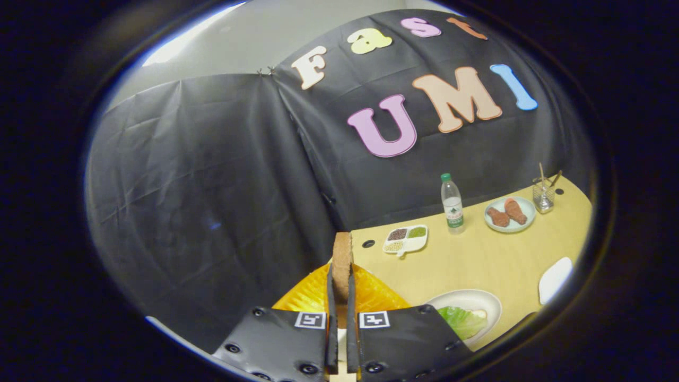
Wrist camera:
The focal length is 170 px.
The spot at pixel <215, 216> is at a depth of 55.5 centimeters.
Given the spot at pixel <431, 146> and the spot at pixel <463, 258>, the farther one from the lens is the spot at pixel <431, 146>.
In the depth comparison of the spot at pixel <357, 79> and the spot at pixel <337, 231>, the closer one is the spot at pixel <357, 79>.
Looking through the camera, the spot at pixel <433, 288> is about 34.7 centimeters away.
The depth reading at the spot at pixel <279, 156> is 85.2 centimeters.
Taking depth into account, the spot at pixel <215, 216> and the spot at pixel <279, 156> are 48.1 centimeters apart.
